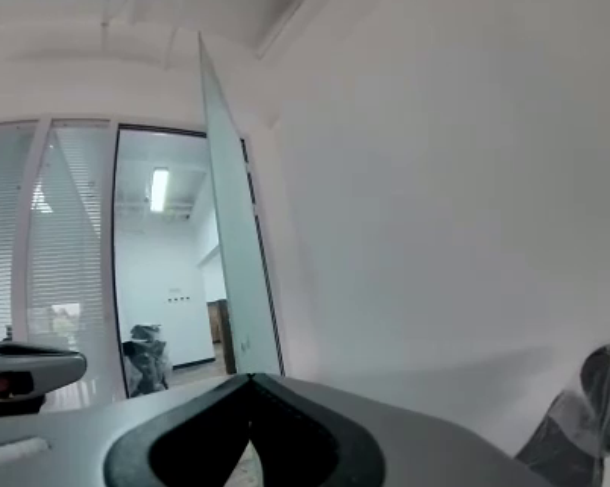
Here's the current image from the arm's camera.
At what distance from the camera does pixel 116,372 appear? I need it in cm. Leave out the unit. 67.7
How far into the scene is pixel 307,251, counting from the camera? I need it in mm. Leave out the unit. 1403
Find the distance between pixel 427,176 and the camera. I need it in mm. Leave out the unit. 871
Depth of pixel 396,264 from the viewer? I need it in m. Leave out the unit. 0.989
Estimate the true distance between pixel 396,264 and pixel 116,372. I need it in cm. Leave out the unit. 131.9
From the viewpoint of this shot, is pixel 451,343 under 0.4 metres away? Nope
